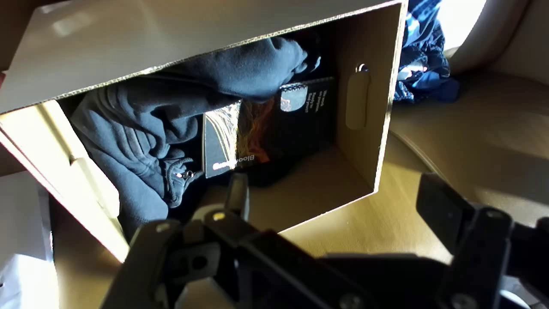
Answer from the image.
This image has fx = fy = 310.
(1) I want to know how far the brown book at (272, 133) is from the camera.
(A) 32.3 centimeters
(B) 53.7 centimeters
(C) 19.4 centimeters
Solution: (B) 53.7 centimeters
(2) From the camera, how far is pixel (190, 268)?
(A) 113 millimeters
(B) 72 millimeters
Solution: (A) 113 millimeters
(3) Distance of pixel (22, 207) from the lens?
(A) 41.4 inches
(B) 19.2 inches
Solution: (B) 19.2 inches
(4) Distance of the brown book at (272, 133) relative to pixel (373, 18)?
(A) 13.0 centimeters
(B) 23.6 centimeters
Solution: (B) 23.6 centimeters
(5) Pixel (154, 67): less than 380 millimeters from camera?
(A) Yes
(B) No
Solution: (A) Yes
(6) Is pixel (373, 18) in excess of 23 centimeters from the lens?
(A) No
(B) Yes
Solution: (B) Yes
